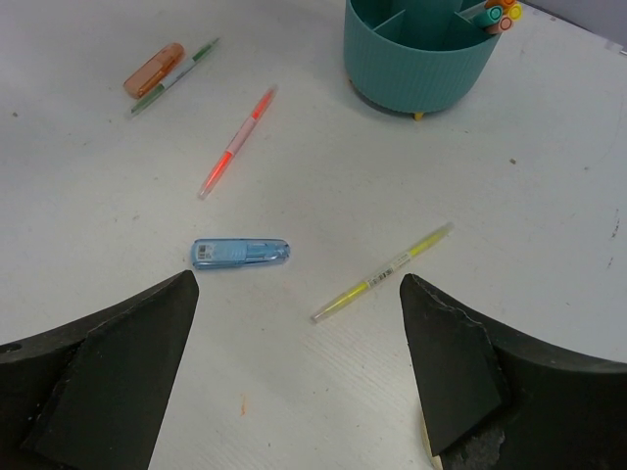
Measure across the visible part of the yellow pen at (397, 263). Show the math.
True span ≈ 15.8 cm
Edge pixels: (313, 321), (453, 225)
Span in the image = √((453 − 313)² + (321 − 225)²) = 170 px
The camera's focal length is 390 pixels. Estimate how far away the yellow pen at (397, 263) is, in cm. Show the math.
Depth = focal length × true span / span in the image = 390 × 15.8 / 170 = 36.2 cm
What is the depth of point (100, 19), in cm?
47.5
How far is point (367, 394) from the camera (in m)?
0.299
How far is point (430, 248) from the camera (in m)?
0.349
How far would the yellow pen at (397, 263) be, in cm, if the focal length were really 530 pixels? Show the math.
Depth = focal length × true span / span in the image = 530 × 15.8 / 170 = 49.3 cm
